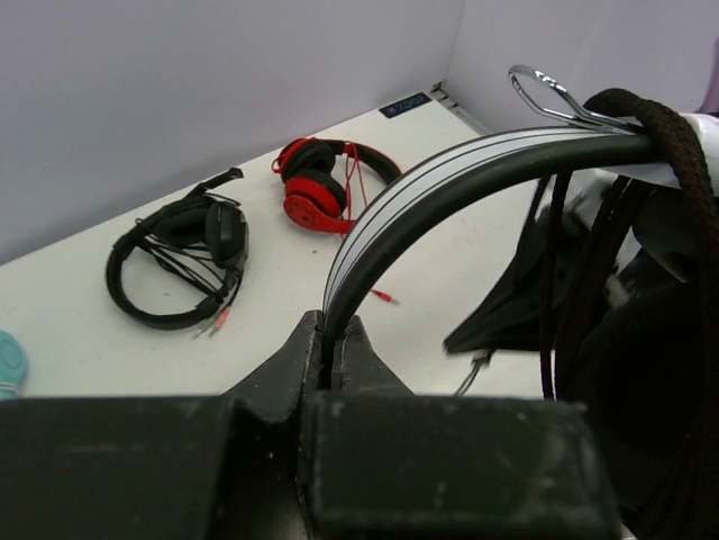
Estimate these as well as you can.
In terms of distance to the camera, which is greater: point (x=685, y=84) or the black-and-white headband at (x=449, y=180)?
The more distant is point (x=685, y=84).
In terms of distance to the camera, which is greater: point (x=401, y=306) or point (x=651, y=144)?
The more distant is point (x=401, y=306).
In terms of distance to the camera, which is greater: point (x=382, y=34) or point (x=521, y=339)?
The more distant is point (x=382, y=34).
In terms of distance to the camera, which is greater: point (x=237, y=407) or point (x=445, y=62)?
The more distant is point (x=445, y=62).
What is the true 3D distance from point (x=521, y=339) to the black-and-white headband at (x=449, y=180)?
It's about 24.2 centimetres.
